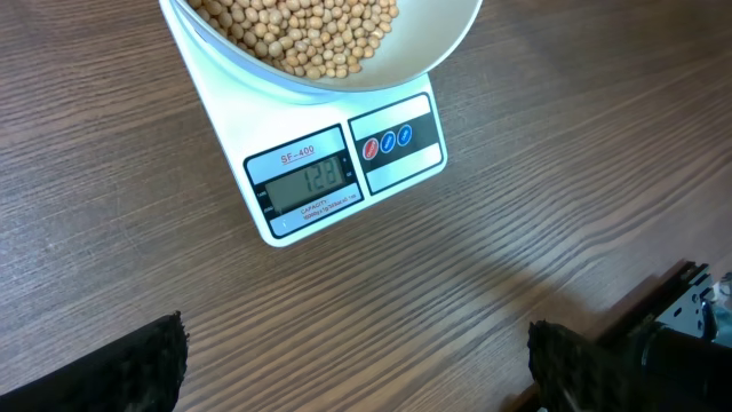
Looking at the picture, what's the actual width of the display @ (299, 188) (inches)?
I'd put it at 0.8 in.
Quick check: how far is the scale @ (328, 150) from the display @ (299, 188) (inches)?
They're about 1.2 in apart.
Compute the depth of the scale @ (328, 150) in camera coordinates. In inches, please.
The scale @ (328, 150) sits about 9.6 in away.
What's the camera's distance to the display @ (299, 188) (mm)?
240 mm from the camera.
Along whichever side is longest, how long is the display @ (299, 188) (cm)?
Probably 5.0 cm.
